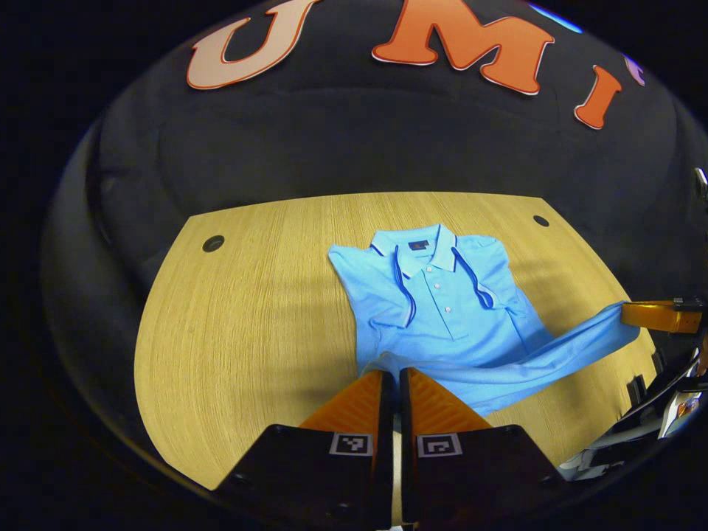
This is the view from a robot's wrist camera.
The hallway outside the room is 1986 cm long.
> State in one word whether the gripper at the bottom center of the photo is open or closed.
Closed
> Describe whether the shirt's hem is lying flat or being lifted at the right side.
The hem is being lifted and stretched out at the right side.
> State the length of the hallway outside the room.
The hallway outside the room is 1986 cm long.
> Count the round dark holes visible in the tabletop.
Two holes
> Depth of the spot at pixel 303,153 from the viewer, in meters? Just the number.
0.465
